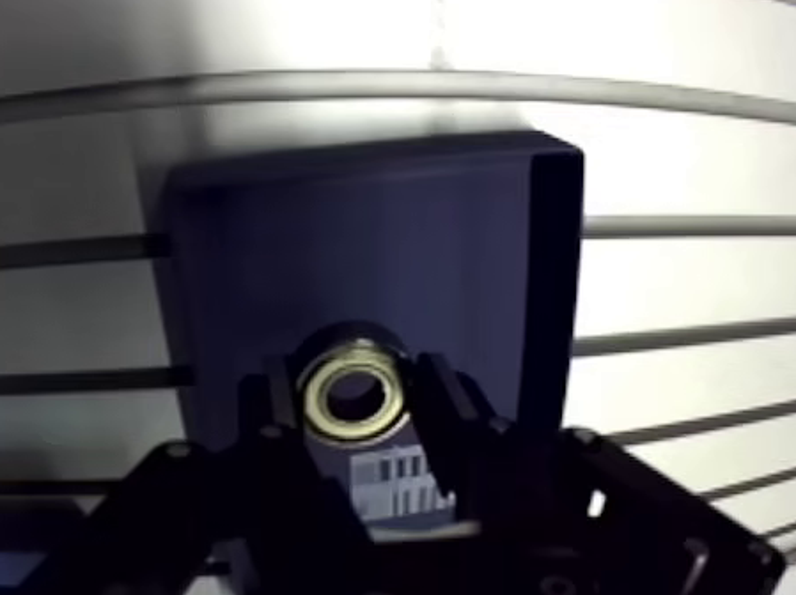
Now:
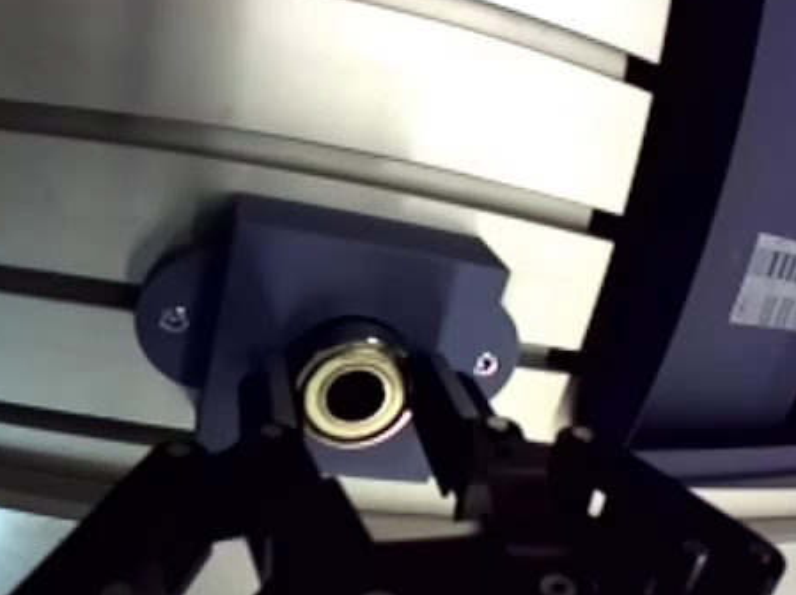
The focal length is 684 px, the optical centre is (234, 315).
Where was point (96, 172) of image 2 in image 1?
out of view
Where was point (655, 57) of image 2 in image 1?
[164, 364]
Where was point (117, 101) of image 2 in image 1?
out of view
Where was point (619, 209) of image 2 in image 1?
hidden
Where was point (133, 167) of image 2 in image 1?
out of view
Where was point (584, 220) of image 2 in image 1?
hidden
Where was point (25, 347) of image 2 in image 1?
out of view
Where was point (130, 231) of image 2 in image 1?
out of view
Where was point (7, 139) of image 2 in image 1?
out of view
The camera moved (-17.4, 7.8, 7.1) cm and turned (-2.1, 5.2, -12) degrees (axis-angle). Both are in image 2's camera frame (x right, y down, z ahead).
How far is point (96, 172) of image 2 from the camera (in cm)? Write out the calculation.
In image 1: out of view, so can't triangulate
Depth by eye ≈ 18.2 cm
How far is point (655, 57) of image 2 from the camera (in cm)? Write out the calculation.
In image 1: (164, 364)
Lens distortion: too large to triangulate
Depth by eye ≈ 16.4 cm
